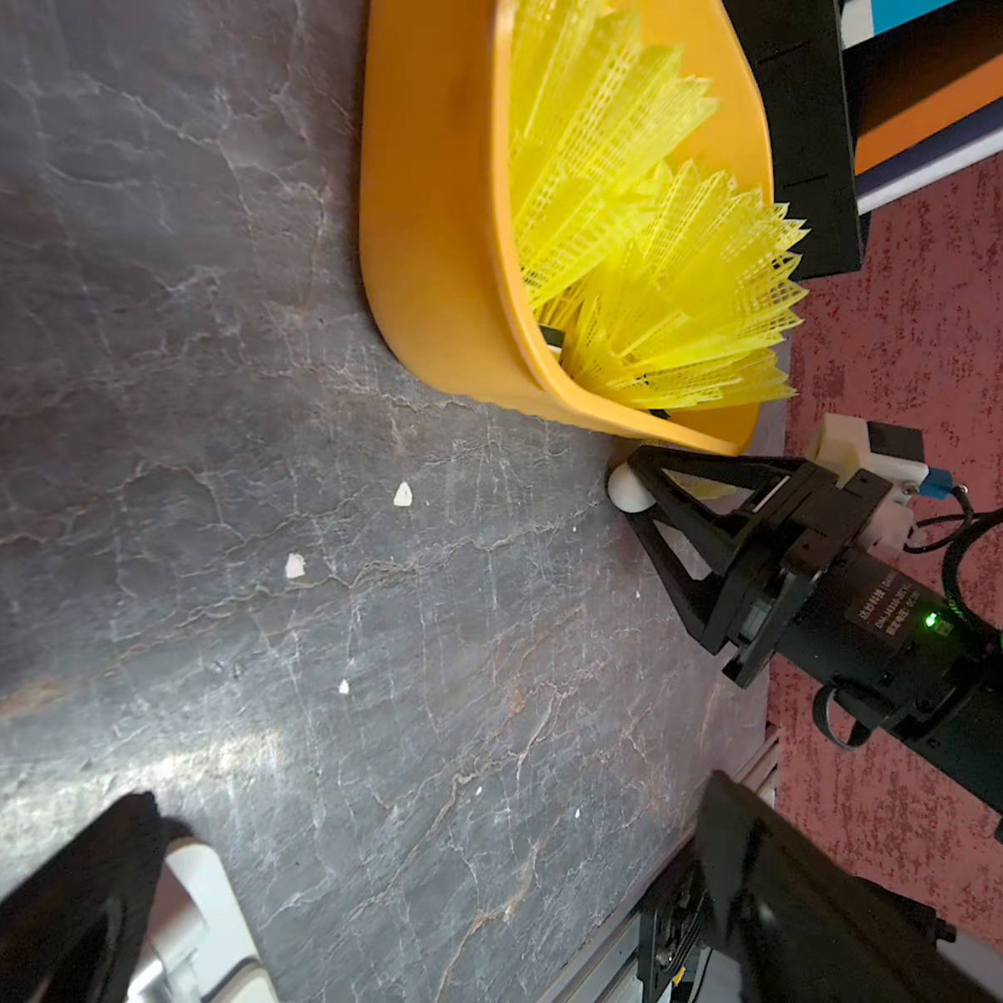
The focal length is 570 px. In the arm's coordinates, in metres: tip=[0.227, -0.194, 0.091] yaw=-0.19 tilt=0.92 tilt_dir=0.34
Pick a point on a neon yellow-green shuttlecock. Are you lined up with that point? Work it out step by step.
Neon yellow-green shuttlecock: pixel (603, 99)
Going straight down, the gripper lands at: (202, 692)
Gap right in the picture ≈ 0.056 m
Gap up in the picture ≈ 0.133 m
Picture right, in the arm's axes = (cos(yaw), sin(yaw)) = (cos(-0.19), sin(-0.19)) = (0.982, -0.189)
Picture up, in the arm's axes = (-sin(yaw), cos(yaw)) = (0.189, 0.982)
Move = gap right × picture right + gap up × picture up = 0.056 × (0.982, -0.189) + 0.133 × (0.189, 0.982) = (0.080, 0.120) m
Target = tip + move = (0.227, -0.194) + (0.080, 0.120) = (0.307, -0.074) m
Distance to move = √(0.080² + 0.120²) = 0.144 m
Lined up (within 0.02 m)? 0.144 ≥ 0.02, so no
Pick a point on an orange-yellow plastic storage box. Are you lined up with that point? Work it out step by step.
Orange-yellow plastic storage box: pixel (448, 297)
Going straight down, the gripper lands at: (202, 692)
Gap right in the picture ≈ 0.047 m
Gap up in the picture ≈ 0.097 m
Picture right, in the arm's axes = (cos(yaw), sin(yaw)) = (cos(-0.19), sin(-0.19)) = (0.982, -0.189)
Picture up, in the arm's axes = (-sin(yaw), cos(yaw)) = (0.189, 0.982)
Move = gap right × picture right + gap up × picture up = 0.047 × (0.982, -0.189) + 0.097 × (0.189, 0.982) = (0.064, 0.086) m
Target = tip + move = (0.227, -0.194) + (0.064, 0.086) = (0.291, -0.108) m
Distance to move = √(0.064² + 0.086²) = 0.107 m
Lined up (within 0.02 m)? 0.107 ≥ 0.02, so no
